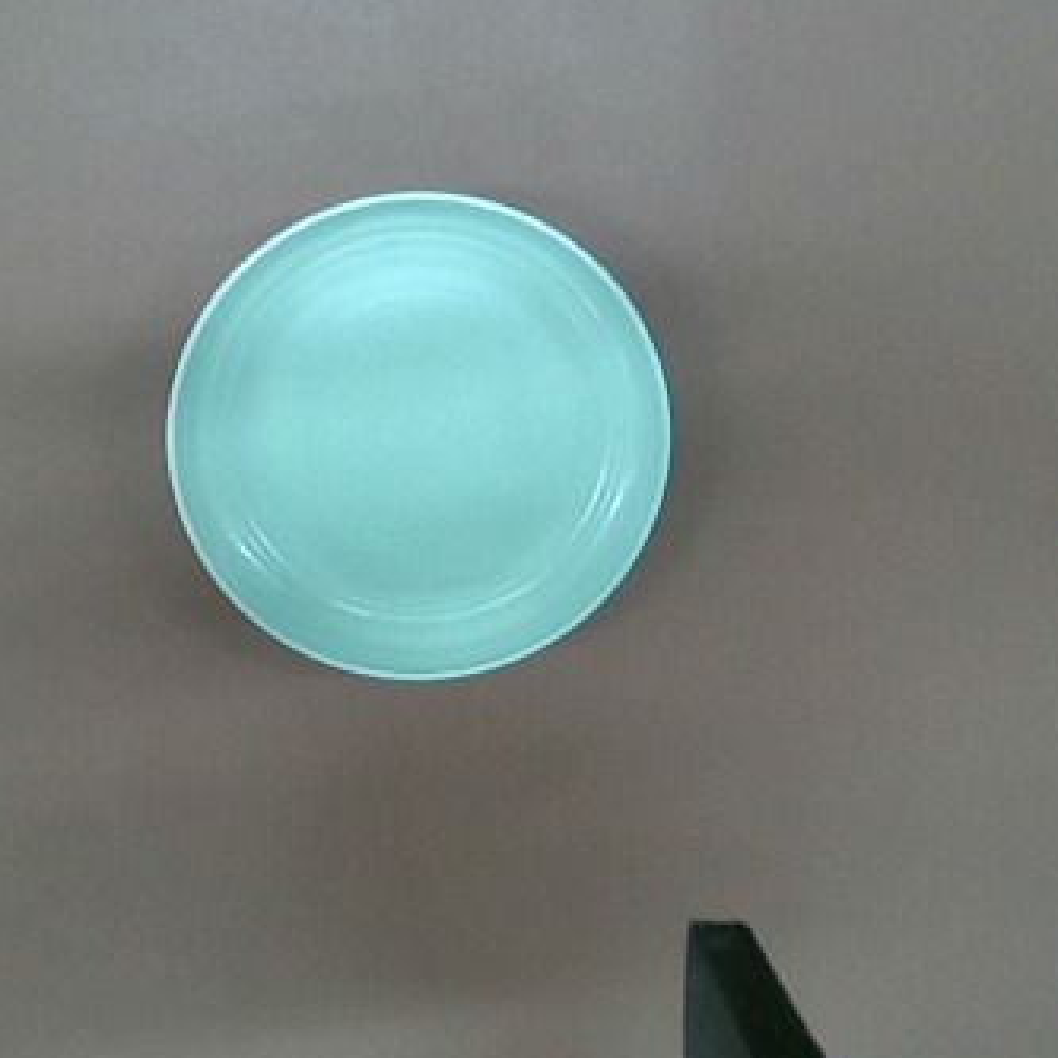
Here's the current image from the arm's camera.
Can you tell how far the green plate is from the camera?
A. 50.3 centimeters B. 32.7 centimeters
A
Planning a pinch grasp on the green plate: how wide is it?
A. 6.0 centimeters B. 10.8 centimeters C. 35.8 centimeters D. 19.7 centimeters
D
